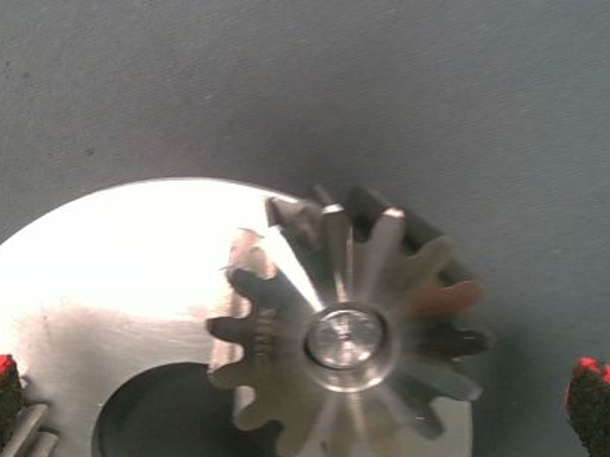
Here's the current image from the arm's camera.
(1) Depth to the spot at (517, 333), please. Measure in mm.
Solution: approx. 146 millimeters
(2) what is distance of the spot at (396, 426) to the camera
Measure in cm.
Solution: approx. 10.2 centimeters
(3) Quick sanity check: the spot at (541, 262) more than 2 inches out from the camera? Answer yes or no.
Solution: yes
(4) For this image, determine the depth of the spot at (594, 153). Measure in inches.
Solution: approx. 5.4 inches
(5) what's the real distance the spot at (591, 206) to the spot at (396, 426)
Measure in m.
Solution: approx. 0.075 meters
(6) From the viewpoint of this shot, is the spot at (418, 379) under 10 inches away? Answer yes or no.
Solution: yes
